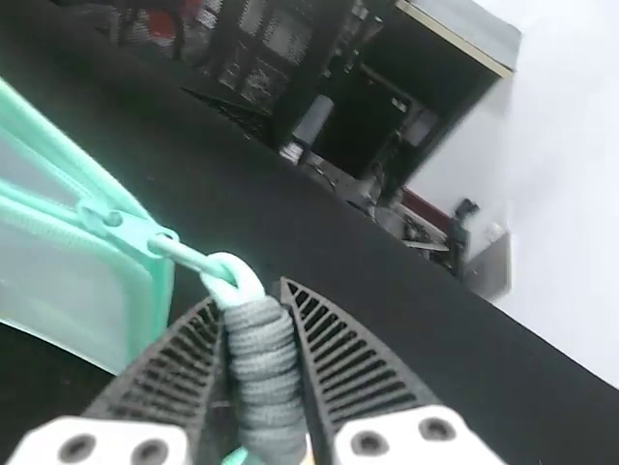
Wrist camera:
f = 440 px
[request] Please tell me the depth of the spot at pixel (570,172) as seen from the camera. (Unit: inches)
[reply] Close to 51.8 inches.
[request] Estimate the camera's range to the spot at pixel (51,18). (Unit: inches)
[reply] 20.7 inches.
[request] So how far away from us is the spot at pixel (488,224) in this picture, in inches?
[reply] Roughly 61.8 inches.
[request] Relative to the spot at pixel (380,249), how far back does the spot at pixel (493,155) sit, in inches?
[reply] Just about 47.7 inches.
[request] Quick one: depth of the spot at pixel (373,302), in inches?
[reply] Somewhere near 17.3 inches.
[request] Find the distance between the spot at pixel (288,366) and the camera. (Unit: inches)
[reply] Roughly 4.1 inches from the viewpoint.
